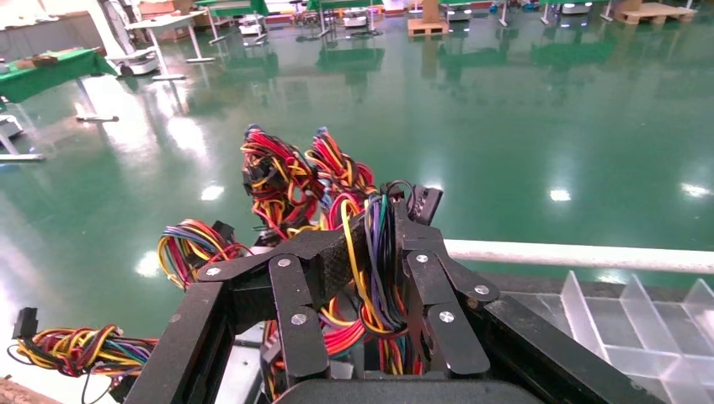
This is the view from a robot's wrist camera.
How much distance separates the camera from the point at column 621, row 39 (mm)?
From the viewpoint of this photo, the point at column 621, row 39 is 4706 mm away.
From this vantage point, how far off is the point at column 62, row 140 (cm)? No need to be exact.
The camera sees the point at column 62, row 140 at a depth of 351 cm.
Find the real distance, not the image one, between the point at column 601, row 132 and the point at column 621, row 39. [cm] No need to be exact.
Between the point at column 601, row 132 and the point at column 621, row 39, the distance is 296 cm.
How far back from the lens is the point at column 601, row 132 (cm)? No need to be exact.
The point at column 601, row 132 is at a depth of 277 cm.
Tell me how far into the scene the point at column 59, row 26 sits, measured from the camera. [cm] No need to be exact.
Along the camera's viewing axis, the point at column 59, row 26 is 641 cm out.
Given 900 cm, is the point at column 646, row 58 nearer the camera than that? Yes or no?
yes
